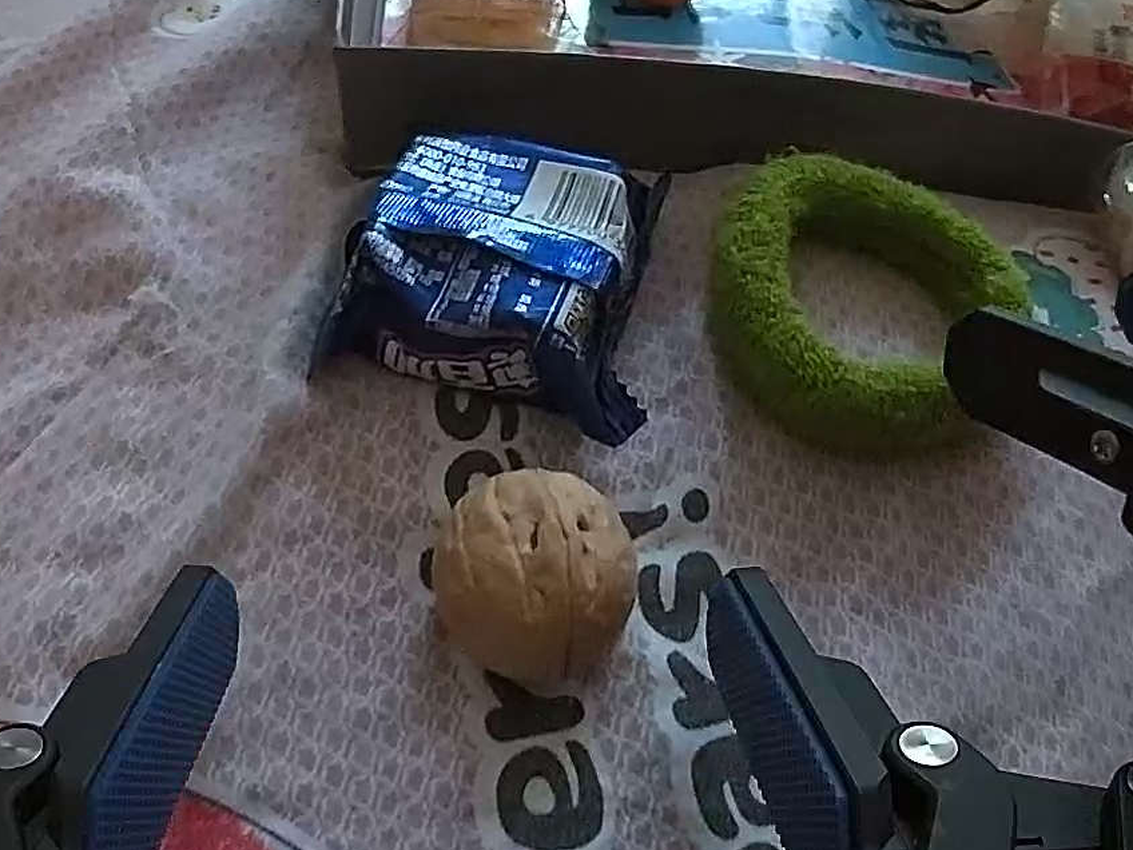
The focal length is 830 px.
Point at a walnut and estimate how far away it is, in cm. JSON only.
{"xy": [533, 559], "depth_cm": 11.8}
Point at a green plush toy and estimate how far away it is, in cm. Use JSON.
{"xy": [838, 402], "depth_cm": 14.1}
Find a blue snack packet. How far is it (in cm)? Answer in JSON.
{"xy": [496, 258], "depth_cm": 15.1}
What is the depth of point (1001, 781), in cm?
6.5
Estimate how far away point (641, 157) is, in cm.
20.0
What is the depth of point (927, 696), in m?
0.118
